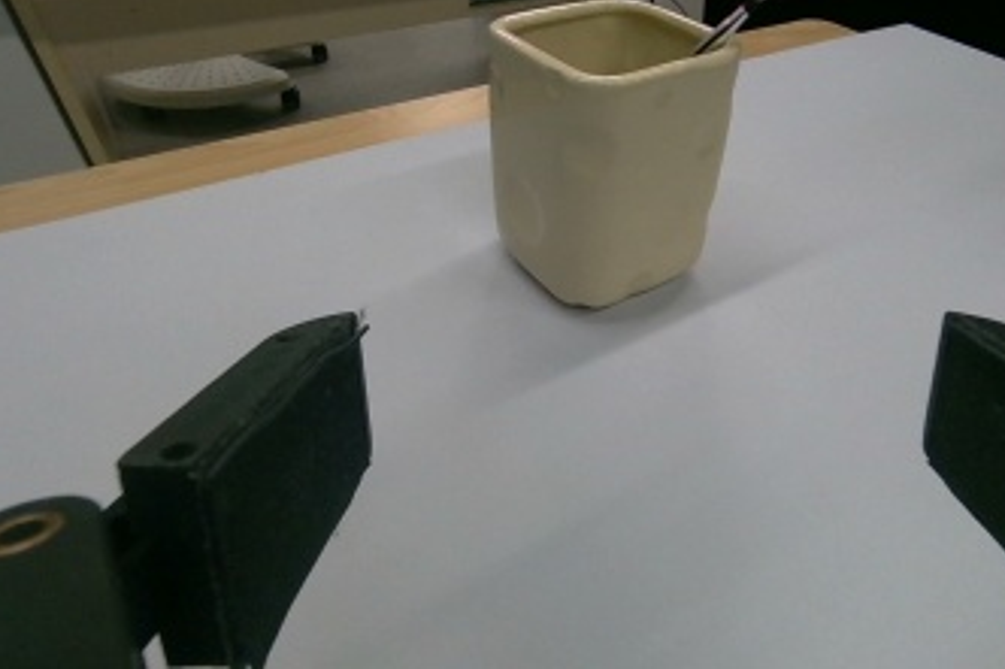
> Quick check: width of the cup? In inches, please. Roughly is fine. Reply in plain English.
About 4 in across.
